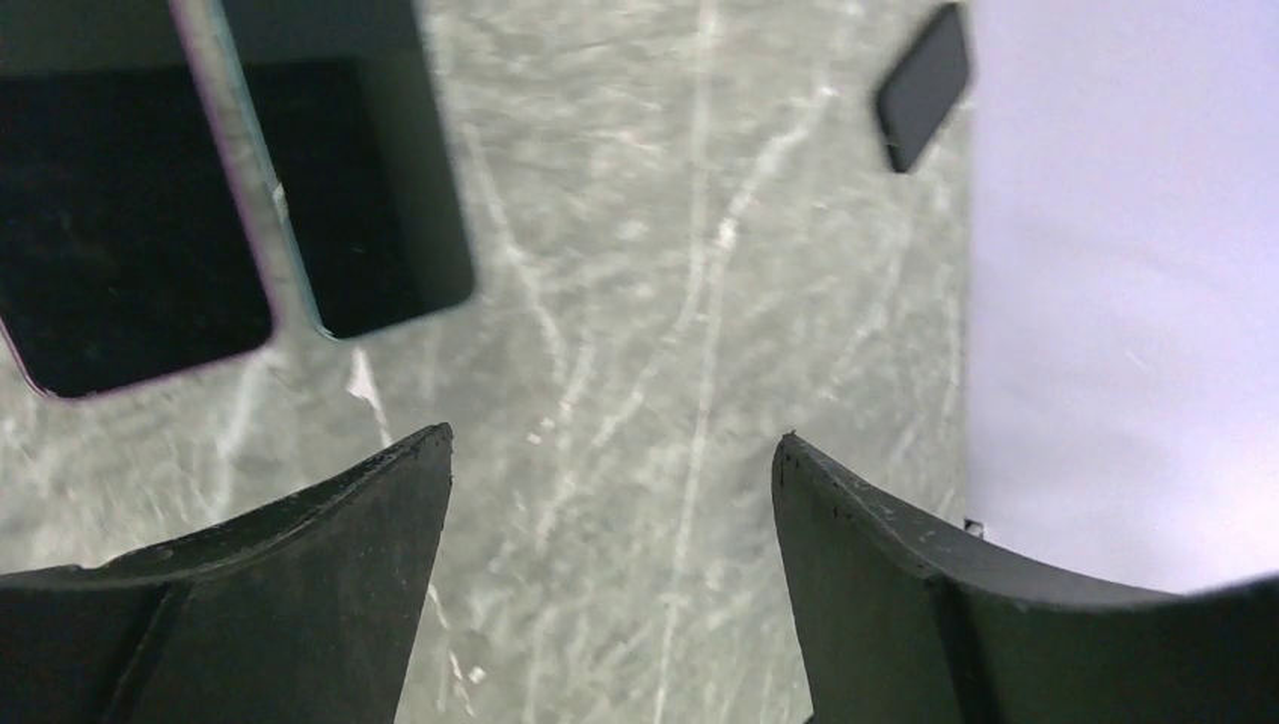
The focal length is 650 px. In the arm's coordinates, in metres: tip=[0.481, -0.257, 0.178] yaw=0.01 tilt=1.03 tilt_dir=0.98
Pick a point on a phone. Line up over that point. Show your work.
Phone: pixel (331, 53)
Spot straight below the gripper: (359, 377)
Error right in the picture ≈ -0.011 m
Error up in the picture ≈ 0.121 m
Picture right, in the arm's axes = (cos(yaw), sin(yaw)) = (cos(0.01), sin(0.01)) = (1.000, 0.010)
Picture up, in the arm's axes = (-sin(yaw), cos(yaw)) = (-0.010, 1.000)
Move = error right × picture right + error up × picture up = -0.011 × (1.000, 0.010) + 0.121 × (-0.010, 1.000) = (-0.012, 0.121) m
Target = tip + move = (0.481, -0.257) + (-0.012, 0.121) = (0.469, -0.136) m
Length of the move = √((-0.012)² + 0.121²) = 0.122 m
Lined up to begin with (within 0.02 m)? 0.122 ≥ 0.02, so no
